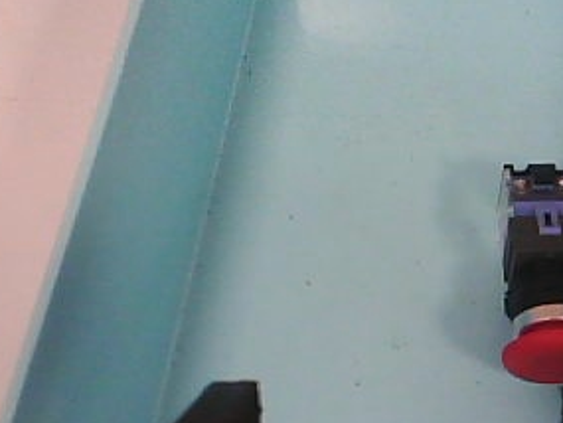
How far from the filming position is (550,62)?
41.9 centimetres

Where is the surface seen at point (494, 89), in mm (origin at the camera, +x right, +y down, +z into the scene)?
(92, -53, 416)

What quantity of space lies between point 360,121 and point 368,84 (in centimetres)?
2.0

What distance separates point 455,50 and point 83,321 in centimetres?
21.1

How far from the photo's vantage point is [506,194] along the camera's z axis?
0.36 m

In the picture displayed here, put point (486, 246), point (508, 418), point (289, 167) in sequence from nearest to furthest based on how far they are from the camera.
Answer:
point (508, 418), point (486, 246), point (289, 167)

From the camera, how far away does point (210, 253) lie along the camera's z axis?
397 millimetres

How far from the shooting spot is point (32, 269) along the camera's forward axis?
0.41 metres

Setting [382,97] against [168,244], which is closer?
[168,244]

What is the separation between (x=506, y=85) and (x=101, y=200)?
19.1 cm

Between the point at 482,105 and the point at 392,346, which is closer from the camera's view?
the point at 392,346

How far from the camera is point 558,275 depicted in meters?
0.33

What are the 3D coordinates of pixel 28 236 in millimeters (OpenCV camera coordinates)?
(-103, 10, 422)

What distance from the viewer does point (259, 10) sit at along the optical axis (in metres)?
0.45

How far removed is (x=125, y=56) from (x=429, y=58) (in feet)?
0.51

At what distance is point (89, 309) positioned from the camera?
1.023ft

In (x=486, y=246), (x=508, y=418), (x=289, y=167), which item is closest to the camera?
(x=508, y=418)

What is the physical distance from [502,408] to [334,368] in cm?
6.5

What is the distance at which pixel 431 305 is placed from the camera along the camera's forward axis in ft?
1.23

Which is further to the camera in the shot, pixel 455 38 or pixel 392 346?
pixel 455 38

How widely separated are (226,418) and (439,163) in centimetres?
31.2

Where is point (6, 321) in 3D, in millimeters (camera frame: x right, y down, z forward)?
(-107, 43, 404)

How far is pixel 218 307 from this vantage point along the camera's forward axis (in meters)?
0.39
